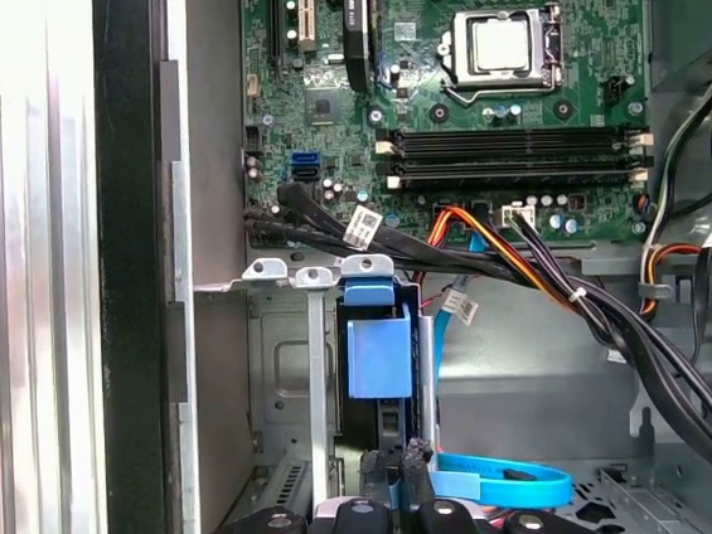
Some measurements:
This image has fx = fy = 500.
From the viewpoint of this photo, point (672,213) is 30.3 cm away.
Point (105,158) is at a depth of 15.2 cm.
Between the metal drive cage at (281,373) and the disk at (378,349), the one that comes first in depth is the disk.
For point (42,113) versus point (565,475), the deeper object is point (42,113).
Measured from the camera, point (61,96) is 33.7 cm away.
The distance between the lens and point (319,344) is 16.9 cm.
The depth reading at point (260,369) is 32.2 cm.
